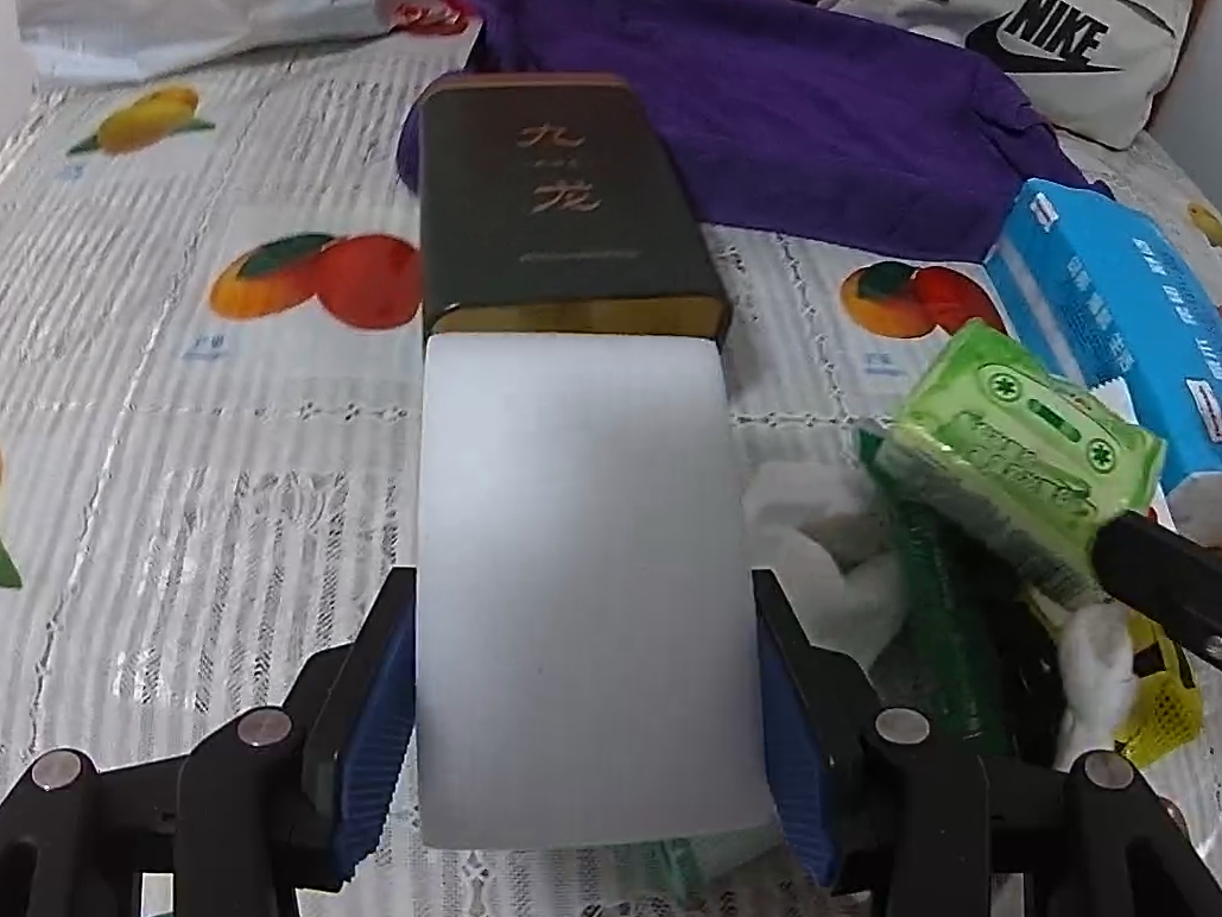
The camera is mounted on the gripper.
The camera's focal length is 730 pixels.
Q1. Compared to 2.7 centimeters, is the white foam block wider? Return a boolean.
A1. true

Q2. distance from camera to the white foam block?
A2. 10.1 centimeters

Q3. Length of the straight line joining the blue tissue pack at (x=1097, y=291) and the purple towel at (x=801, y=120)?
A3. 19.3 centimeters

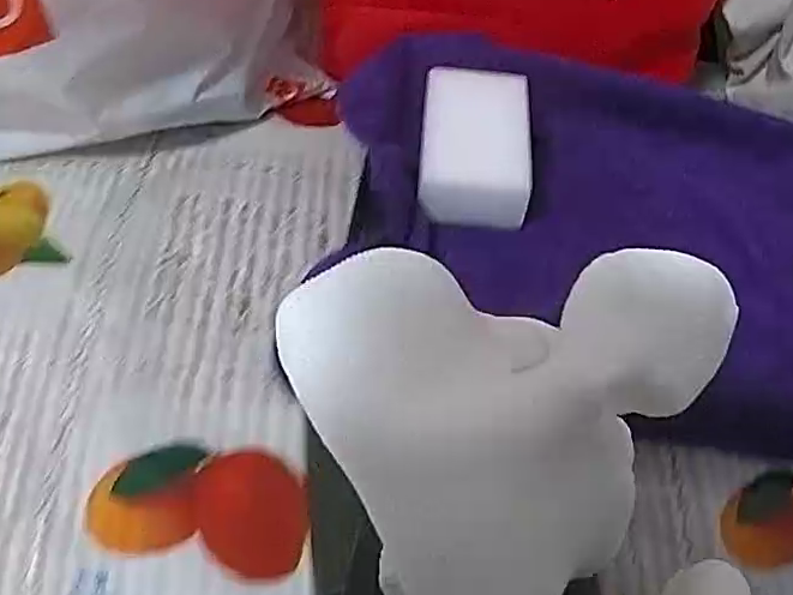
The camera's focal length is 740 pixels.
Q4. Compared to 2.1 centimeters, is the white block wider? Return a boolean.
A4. true

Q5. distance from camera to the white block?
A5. 33.5 centimeters

